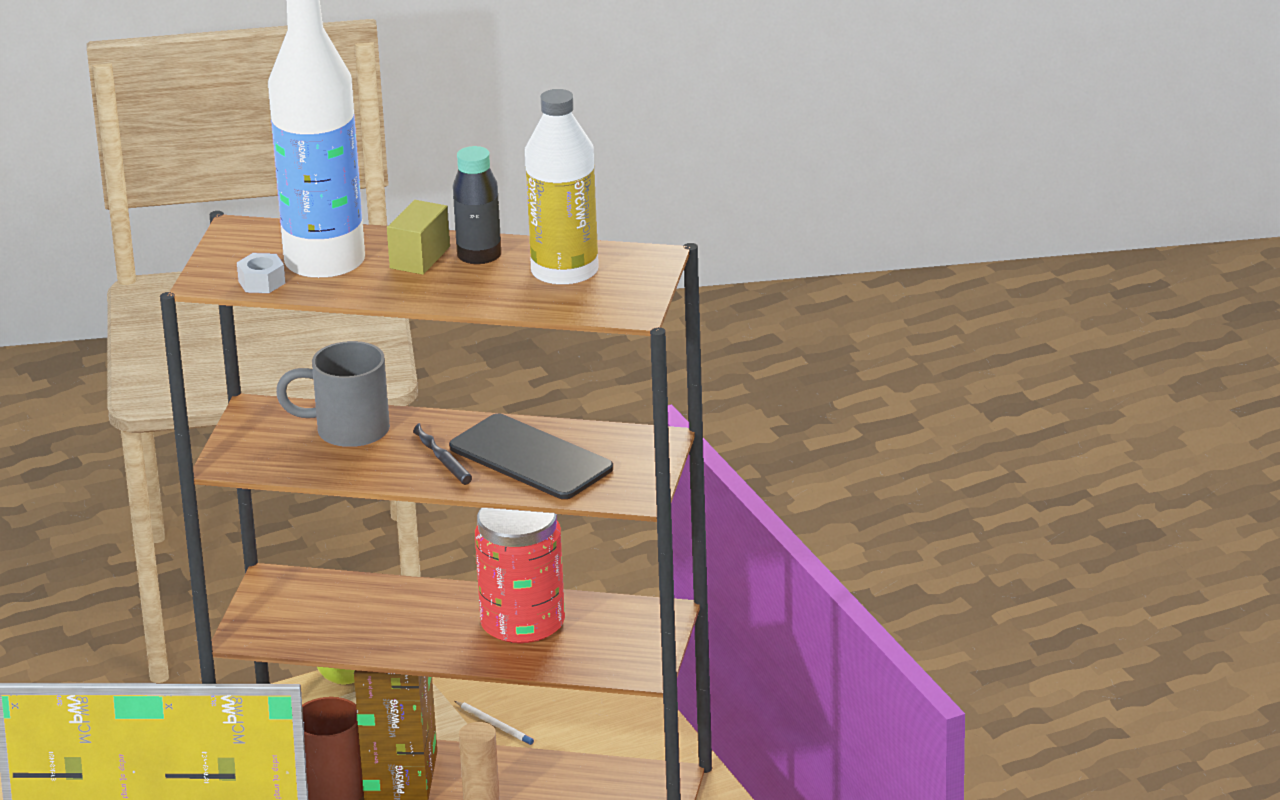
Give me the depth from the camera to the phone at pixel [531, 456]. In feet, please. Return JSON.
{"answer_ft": 12.3}

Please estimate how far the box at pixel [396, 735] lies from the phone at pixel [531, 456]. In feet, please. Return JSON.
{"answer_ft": 1.2}

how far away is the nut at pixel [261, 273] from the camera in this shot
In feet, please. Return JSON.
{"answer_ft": 11.9}

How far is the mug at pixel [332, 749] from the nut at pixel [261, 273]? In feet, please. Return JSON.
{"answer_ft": 1.8}

